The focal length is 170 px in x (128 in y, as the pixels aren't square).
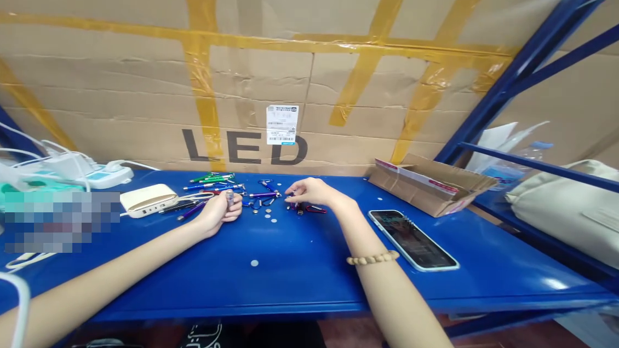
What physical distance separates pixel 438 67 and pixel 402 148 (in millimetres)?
248

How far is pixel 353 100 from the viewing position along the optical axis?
415 mm

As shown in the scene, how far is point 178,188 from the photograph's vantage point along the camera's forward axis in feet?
1.26

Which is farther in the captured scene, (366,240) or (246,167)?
(246,167)

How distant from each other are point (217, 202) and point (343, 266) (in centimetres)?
23.9

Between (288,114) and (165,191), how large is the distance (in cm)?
35.8

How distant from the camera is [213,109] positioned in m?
0.37

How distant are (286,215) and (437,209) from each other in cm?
32.8

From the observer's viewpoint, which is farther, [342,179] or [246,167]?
[342,179]

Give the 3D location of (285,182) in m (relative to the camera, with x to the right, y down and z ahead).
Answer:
(-0.071, 0.030, 0.483)

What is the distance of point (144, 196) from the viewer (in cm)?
29.5

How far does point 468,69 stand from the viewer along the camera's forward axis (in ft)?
1.40

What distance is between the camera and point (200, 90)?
33.3 cm

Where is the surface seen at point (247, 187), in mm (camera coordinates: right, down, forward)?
(-161, 45, 426)

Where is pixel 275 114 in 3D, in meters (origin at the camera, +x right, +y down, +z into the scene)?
(-0.085, -0.189, 0.404)

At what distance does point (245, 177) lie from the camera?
0.48m

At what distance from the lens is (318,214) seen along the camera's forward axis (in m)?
0.38

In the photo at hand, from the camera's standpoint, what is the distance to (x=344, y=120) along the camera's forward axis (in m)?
0.45

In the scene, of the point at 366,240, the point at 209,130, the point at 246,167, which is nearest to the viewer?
the point at 366,240

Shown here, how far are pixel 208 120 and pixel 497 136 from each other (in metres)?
0.76

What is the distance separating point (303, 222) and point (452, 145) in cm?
52.4

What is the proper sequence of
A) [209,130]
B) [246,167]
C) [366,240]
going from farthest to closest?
[246,167], [209,130], [366,240]

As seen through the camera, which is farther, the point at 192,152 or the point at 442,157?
the point at 442,157
